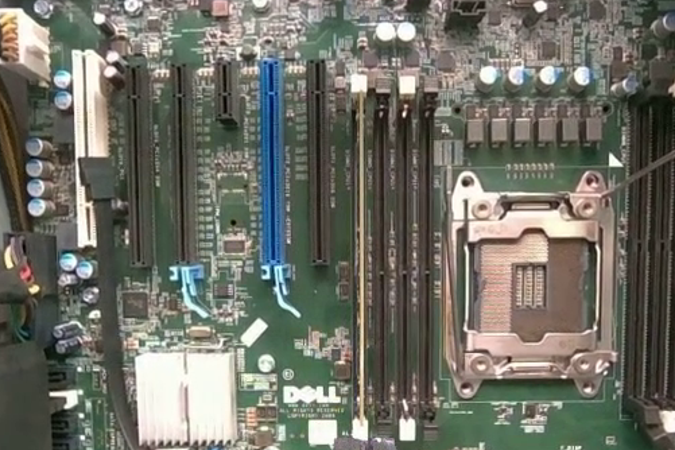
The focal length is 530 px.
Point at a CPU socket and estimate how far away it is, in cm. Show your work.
Location: (528, 256)
Edges: (528, 193), (530, 379)
Apparent span = sqrt((530 - 528)^2 + (379 - 193)^2) = 186 px
Actual span: about 8.5 cm
Depth = focal length * actual span / apparent span = 530 * 8.5 / 186 = 24.2 cm
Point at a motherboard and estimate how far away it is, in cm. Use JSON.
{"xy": [379, 237], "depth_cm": 24.4}
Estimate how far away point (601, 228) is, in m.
0.239
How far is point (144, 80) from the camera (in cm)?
23.9
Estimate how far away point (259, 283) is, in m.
0.248
